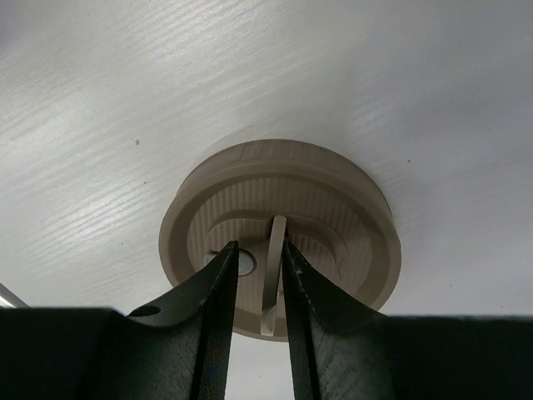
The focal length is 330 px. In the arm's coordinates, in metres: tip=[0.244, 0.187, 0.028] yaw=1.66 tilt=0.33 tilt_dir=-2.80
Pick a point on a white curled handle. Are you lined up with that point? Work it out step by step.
White curled handle: pixel (280, 221)
Where the gripper would land: (258, 243)
Error right in the image ≈ 0.009 m
Error up in the image ≈ 0.014 m
Image right, in the arm's axes = (cos(yaw), sin(yaw)) = (cos(1.66), sin(1.66)) = (-0.089, 0.996)
Image up, in the arm's axes = (-sin(yaw), cos(yaw)) = (-0.996, -0.089)
Move = error right * image right + error up * image up = 0.009 * (-0.089, 0.996) + 0.014 * (-0.996, -0.089) = (-0.015, 0.008) m
Target = tip + move = (0.244, 0.187) + (-0.015, 0.008) = (0.229, 0.195) m
Distance to move = sqrt((-0.015)^2 + 0.008^2) = 0.017 m
Lined up (within 0.02 m)? 0.017 < 0.02, so yes
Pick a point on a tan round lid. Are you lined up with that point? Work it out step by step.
Tan round lid: pixel (252, 182)
Where the gripper would land: (258, 243)
Error right in the image ≈ -0.003 m
Error up in the image ≈ 0.030 m
Image right, in the arm's axes = (cos(yaw), sin(yaw)) = (cos(1.66), sin(1.66)) = (-0.089, 0.996)
Image up, in the arm's axes = (-sin(yaw), cos(yaw)) = (-0.996, -0.089)
Move = error right * image right + error up * image up = -0.003 * (-0.089, 0.996) + 0.030 * (-0.996, -0.089) = (-0.030, -0.006) m
Target = tip + move = (0.244, 0.187) + (-0.030, -0.006) = (0.214, 0.181) m
Distance to move = sqrt((-0.030)^2 + (-0.006)^2) = 0.031 m
Lined up (within 0.02 m)? 0.031 >= 0.02, so no
